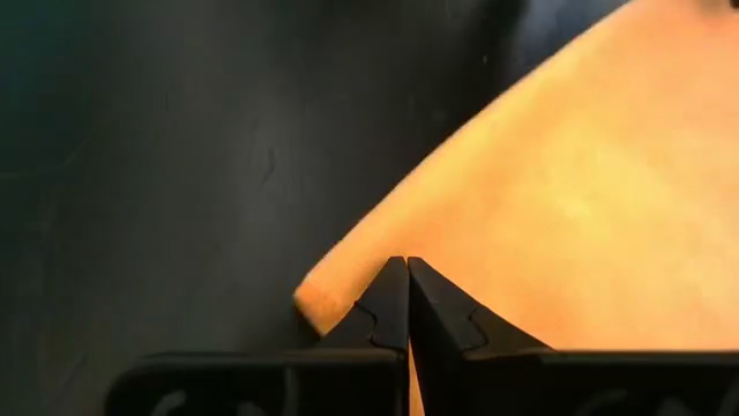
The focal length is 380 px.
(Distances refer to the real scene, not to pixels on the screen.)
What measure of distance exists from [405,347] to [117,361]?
9.3 centimetres

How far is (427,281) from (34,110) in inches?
5.84

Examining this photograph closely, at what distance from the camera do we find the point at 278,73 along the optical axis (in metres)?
0.159

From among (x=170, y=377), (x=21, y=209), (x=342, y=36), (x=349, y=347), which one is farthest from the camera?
(x=342, y=36)

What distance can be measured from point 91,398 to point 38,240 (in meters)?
0.051

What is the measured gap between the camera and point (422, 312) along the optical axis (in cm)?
8.2

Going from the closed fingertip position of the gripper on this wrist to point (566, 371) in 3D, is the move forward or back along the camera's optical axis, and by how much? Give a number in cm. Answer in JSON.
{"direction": "back", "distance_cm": 7.4}

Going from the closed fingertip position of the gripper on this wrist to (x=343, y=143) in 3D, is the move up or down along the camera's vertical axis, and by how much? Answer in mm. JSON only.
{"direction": "up", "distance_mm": 47}

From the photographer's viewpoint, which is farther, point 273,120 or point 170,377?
point 273,120

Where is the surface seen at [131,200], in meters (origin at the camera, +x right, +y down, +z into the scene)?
(-0.082, -0.004, 0.125)

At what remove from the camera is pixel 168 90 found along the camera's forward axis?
0.145 meters

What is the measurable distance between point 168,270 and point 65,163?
5.3 centimetres

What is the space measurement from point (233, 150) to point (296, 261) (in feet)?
0.161

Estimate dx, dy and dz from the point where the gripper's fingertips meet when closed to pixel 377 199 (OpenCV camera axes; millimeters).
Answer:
(-8, -24, 35)

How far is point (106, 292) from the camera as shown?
113mm

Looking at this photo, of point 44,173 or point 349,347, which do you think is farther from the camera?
point 44,173

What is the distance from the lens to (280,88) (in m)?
0.156

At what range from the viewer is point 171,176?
0.431ft

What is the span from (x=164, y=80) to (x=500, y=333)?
0.151m

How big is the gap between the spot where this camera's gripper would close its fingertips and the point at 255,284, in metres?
0.051

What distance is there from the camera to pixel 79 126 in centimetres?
13.1

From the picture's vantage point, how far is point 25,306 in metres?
0.107

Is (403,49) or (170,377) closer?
(170,377)

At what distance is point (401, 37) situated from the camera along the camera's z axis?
0.183 metres

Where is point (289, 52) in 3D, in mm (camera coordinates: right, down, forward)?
(-37, -70, 164)

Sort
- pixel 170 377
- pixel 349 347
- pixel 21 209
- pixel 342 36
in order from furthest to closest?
pixel 342 36, pixel 21 209, pixel 349 347, pixel 170 377

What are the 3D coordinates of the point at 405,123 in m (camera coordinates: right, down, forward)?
(0.014, -0.039, 0.163)
